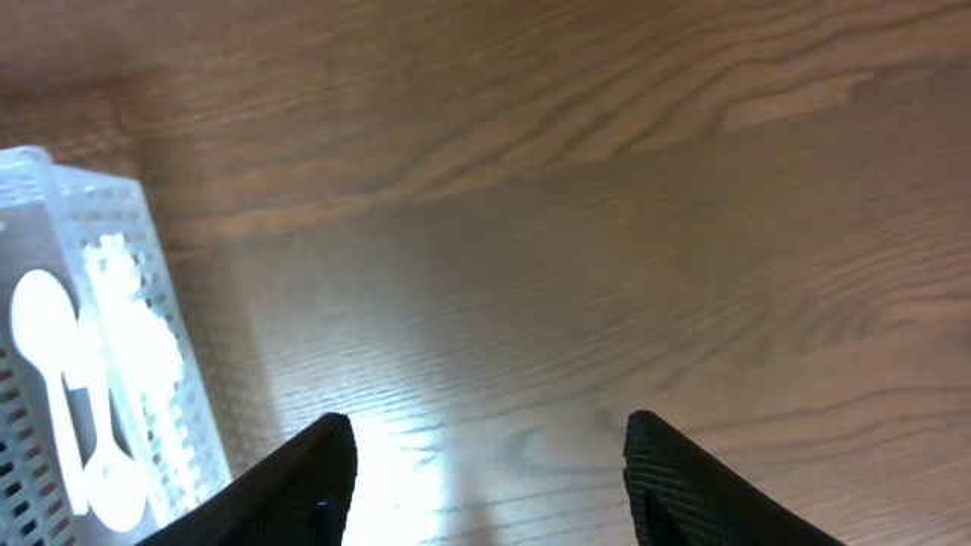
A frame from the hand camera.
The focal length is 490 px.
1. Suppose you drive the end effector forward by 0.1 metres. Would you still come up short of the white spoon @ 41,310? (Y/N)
Y
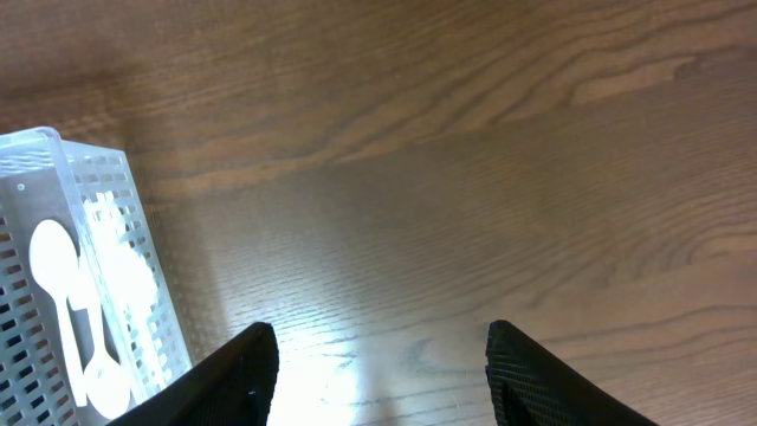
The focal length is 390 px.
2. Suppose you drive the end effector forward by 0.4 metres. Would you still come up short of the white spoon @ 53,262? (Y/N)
N
